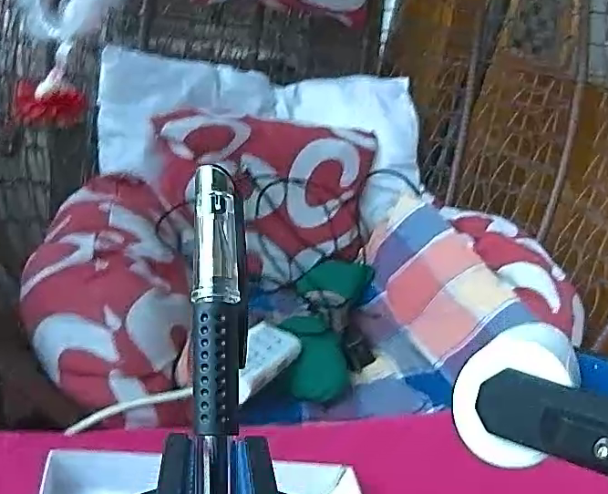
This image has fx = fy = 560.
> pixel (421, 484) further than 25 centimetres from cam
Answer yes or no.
Yes
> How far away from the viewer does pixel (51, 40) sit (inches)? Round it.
20 inches
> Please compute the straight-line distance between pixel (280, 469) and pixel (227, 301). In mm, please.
343 millimetres
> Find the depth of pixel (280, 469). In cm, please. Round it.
42 centimetres
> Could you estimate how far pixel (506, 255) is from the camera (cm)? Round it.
71 centimetres
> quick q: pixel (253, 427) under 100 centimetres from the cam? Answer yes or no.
Yes
